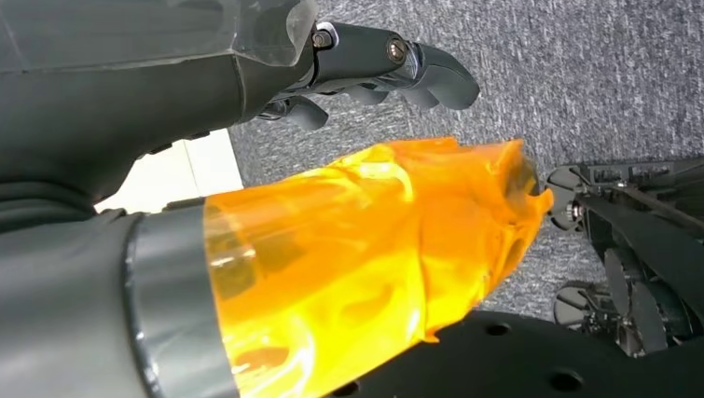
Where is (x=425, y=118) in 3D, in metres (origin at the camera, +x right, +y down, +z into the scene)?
(0.133, -0.145, 0.728)

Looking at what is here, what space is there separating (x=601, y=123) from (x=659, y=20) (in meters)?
0.135

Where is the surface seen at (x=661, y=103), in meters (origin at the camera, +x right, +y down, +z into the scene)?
(0.391, -0.120, 0.492)

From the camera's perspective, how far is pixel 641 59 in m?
0.495

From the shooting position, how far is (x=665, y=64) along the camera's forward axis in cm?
48.1

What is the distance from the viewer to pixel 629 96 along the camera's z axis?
0.513 m

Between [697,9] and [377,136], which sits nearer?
[697,9]

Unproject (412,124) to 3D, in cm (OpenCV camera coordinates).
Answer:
(11.3, -13.8, 74.9)

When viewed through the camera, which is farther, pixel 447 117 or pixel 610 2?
pixel 447 117

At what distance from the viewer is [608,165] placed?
525 millimetres

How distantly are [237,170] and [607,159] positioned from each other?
91.2cm

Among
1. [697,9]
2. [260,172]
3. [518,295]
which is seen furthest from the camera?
[260,172]

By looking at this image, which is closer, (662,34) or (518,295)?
(662,34)

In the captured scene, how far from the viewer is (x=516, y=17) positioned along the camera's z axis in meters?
0.582

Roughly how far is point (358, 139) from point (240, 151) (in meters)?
0.427

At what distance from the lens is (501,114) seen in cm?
63.7

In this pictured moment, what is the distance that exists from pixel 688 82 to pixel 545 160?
19.4 cm

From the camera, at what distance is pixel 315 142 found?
92.6 centimetres

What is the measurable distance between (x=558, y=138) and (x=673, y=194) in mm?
164

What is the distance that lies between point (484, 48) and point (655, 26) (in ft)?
0.727

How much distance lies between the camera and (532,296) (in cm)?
67.8

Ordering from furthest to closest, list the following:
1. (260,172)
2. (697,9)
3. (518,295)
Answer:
1. (260,172)
2. (518,295)
3. (697,9)

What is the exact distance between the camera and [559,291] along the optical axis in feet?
2.084
